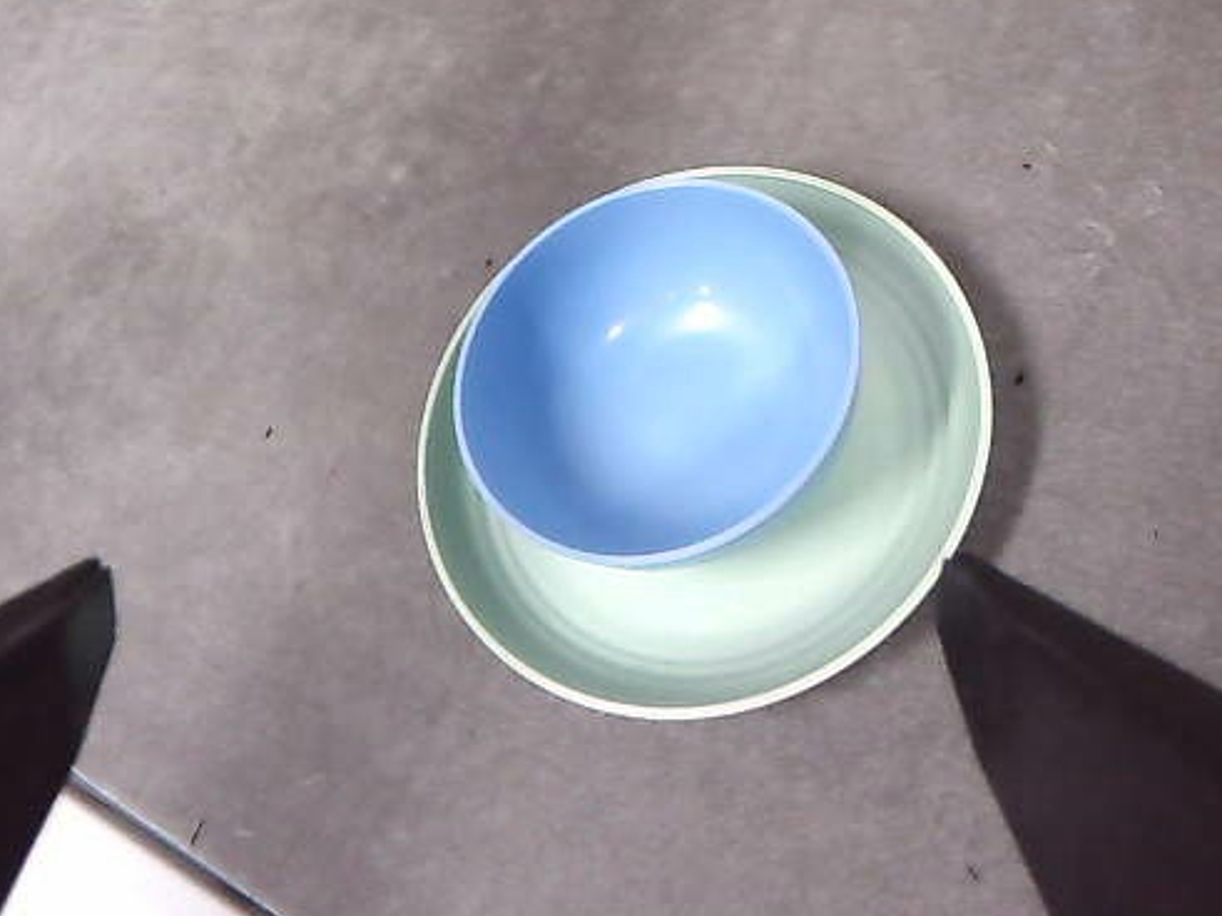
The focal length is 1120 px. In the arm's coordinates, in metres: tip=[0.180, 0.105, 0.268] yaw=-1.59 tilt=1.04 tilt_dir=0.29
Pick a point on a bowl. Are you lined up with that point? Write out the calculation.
Bowl: at (655, 362)
Spot straight below the gripper: (941, 889)
Gap right in the picture ≈ -0.065 m
Gap up in the picture ≈ 0.178 m
Picture right, in the arm's axes = (cos(yaw), sin(yaw)) = (cos(-1.59), sin(-1.59)) = (-0.019, -1.000)
Picture up, in the arm's axes = (-sin(yaw), cos(yaw)) = (1.000, -0.019)
Move = gap right × picture right + gap up × picture up = -0.065 × (-0.019, -1.000) + 0.178 × (1.000, -0.019) = (0.179, 0.062) m
New position = tip + move = (0.180, 0.105) + (0.179, 0.062) = (0.359, 0.167) m
Distance to move = √(0.179² + 0.062²) = 0.189 m
Lined up (within 0.02 m)? 0.189 ≥ 0.02, so no
